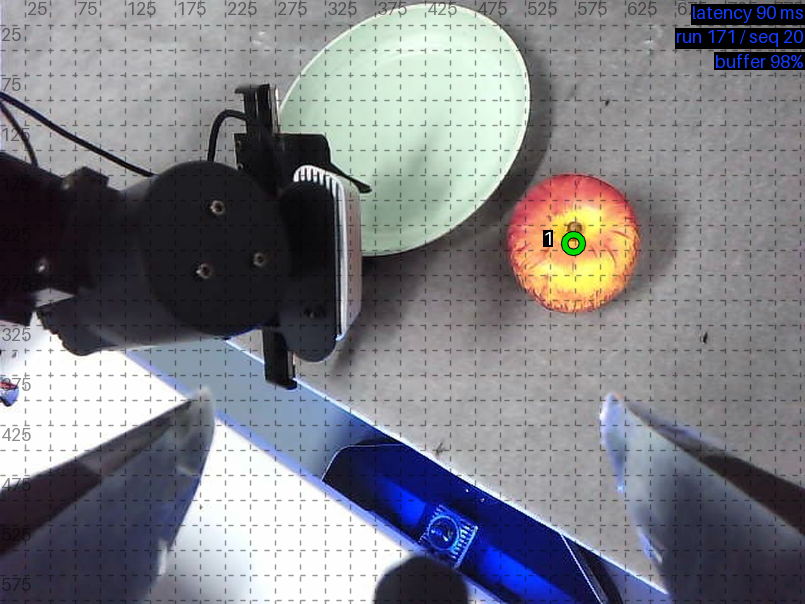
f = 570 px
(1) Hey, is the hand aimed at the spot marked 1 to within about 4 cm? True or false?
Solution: false
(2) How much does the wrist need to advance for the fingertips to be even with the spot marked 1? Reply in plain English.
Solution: 16.3 cm along the approach axis.
